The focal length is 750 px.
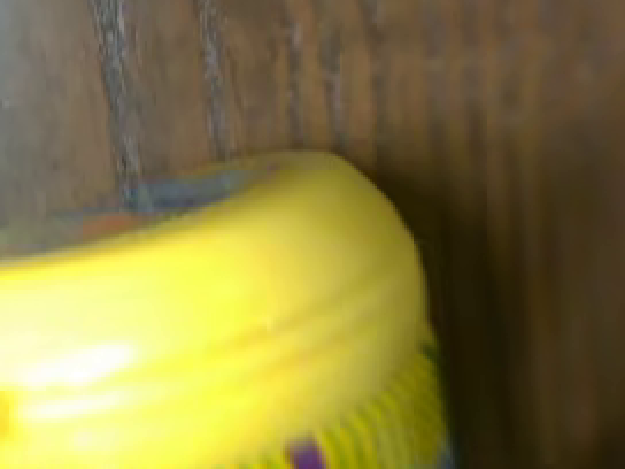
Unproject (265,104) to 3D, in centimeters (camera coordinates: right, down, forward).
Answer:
(-0.7, -1.9, 11.3)

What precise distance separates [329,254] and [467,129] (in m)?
0.055

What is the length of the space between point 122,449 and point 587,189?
8.7cm

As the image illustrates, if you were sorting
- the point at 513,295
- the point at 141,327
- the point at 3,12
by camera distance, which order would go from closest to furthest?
the point at 141,327
the point at 3,12
the point at 513,295

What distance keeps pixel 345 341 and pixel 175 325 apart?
0.016 meters

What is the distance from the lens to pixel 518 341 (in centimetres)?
12.6

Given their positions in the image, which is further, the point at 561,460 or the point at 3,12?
the point at 561,460

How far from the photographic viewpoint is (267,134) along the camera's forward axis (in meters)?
0.114

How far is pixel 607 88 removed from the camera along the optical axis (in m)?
0.120

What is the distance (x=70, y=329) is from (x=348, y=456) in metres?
0.028

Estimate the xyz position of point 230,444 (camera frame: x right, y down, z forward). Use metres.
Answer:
(-0.007, 0.018, 0.063)

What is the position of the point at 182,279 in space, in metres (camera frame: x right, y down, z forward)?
(-0.011, 0.004, 0.063)

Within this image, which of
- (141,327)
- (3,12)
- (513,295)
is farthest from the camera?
(513,295)

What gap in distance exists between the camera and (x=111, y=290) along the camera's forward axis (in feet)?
0.206

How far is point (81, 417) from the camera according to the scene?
0.062 metres

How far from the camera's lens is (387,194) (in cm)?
11.8

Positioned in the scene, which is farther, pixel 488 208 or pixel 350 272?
pixel 488 208

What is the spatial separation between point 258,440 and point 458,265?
65 mm

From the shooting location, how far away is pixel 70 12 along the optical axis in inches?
4.16

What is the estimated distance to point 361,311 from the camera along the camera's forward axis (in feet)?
0.231

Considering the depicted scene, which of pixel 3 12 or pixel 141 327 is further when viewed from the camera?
pixel 3 12

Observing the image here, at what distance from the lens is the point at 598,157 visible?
122 mm

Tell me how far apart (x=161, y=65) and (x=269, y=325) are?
5.8 centimetres
